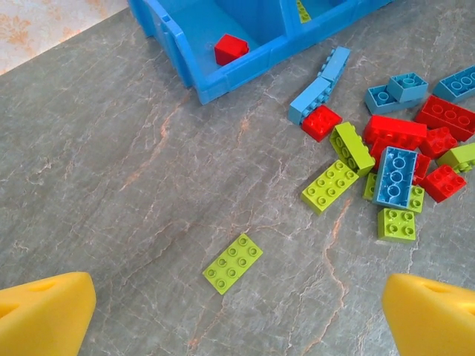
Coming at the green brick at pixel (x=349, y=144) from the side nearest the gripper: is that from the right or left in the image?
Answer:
left
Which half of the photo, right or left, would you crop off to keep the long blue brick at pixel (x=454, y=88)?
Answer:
left
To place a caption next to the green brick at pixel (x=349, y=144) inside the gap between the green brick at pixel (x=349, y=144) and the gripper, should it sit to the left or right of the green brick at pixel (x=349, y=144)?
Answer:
left
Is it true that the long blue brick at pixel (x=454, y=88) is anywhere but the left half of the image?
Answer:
yes
